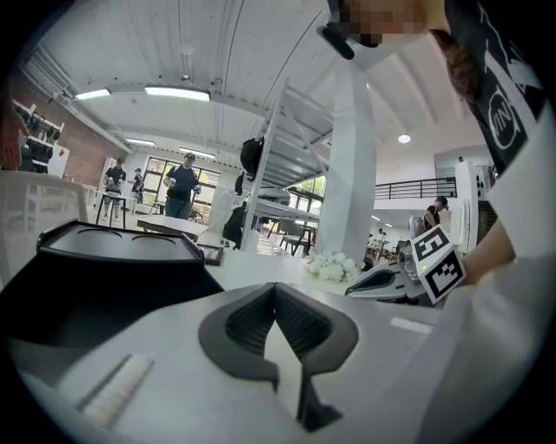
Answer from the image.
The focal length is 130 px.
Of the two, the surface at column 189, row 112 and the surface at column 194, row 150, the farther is the surface at column 194, row 150.
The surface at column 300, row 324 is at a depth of 0.07 m.
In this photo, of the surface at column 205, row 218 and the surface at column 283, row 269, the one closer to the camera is the surface at column 283, row 269.
